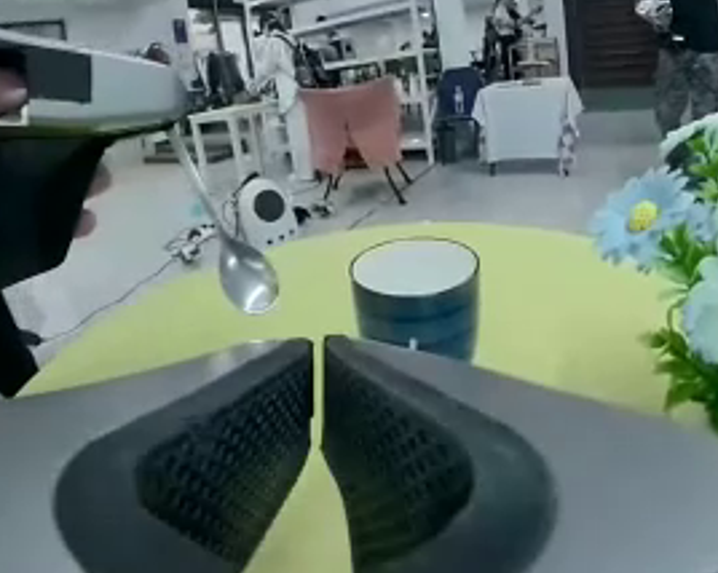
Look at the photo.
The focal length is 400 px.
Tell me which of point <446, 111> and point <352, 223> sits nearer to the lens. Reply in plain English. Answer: Point <352, 223> is closest.
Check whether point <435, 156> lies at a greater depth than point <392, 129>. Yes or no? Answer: yes
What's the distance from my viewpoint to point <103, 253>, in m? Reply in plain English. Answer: Looks like 2.92 m.
